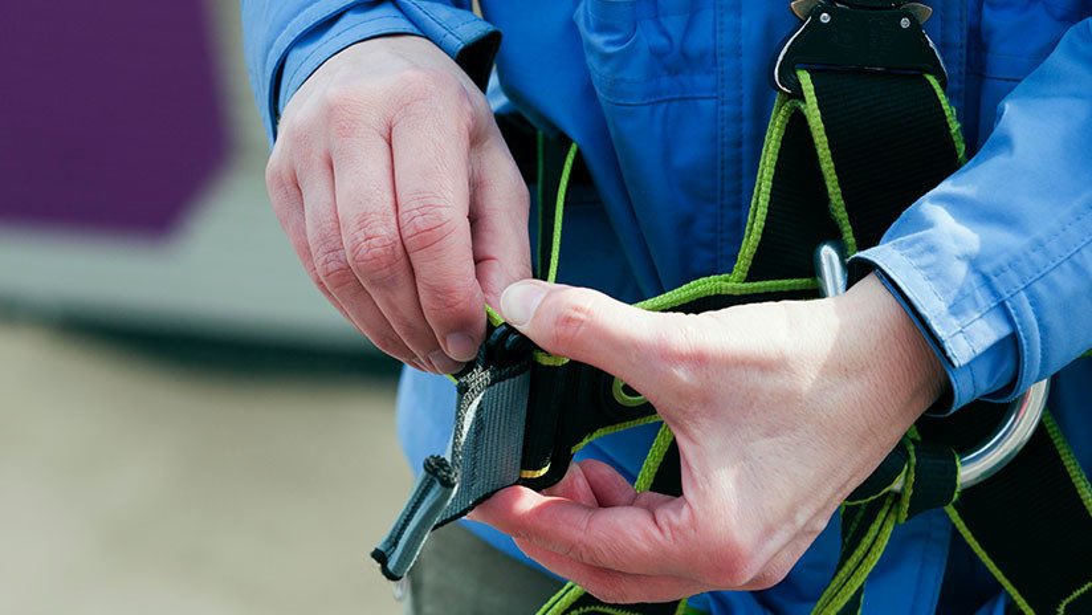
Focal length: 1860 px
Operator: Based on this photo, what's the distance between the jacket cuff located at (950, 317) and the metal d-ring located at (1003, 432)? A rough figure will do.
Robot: 3 inches
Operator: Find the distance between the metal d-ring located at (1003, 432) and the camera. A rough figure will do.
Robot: 29 inches
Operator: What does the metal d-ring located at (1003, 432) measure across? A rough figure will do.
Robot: 3 inches
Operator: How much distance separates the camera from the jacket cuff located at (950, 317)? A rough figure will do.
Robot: 26 inches
